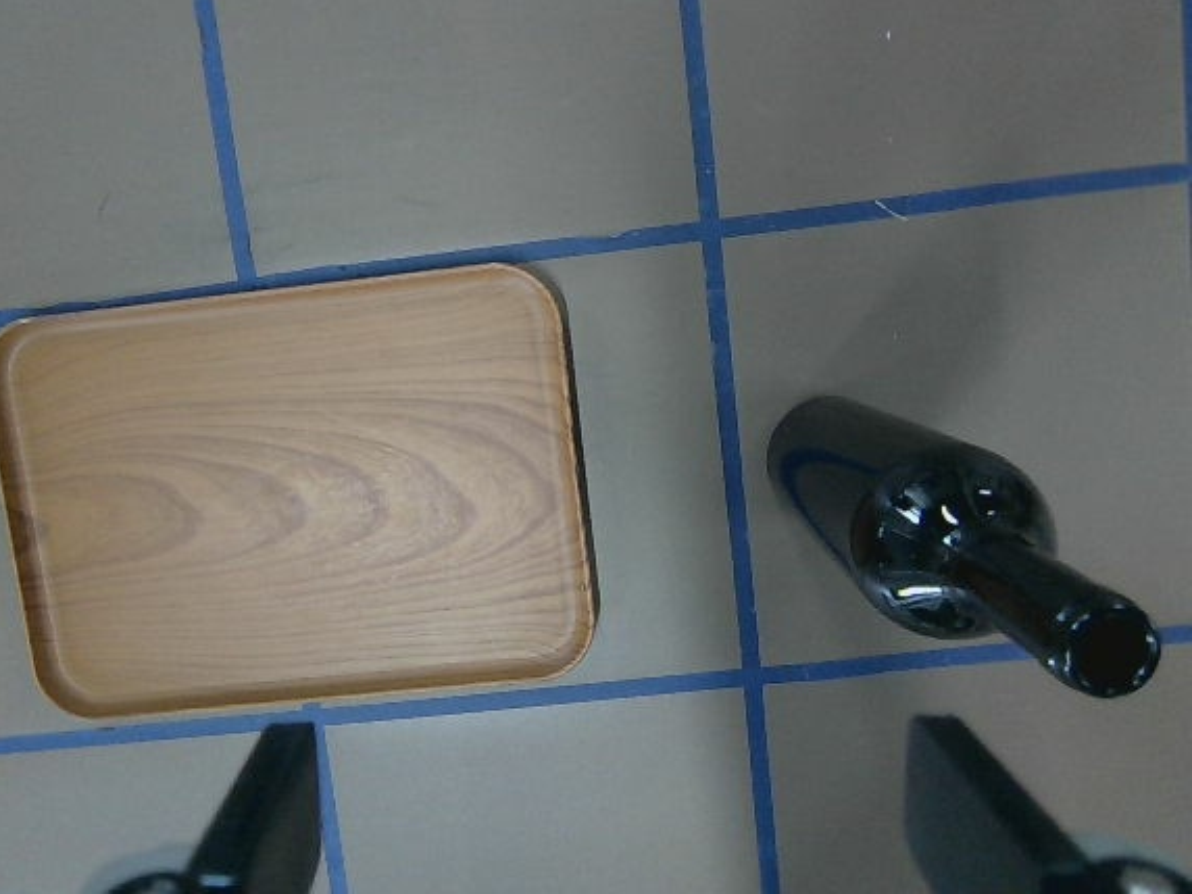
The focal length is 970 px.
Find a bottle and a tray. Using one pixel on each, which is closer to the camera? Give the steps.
Bottle: at (938, 530), depth ≈ 32.8 cm
Tray: at (305, 492), depth ≈ 52.2 cm
Depths: 32.8 < 52.2
Closer: bottle
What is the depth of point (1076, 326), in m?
0.494
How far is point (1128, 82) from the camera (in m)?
0.479
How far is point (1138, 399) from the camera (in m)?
0.497
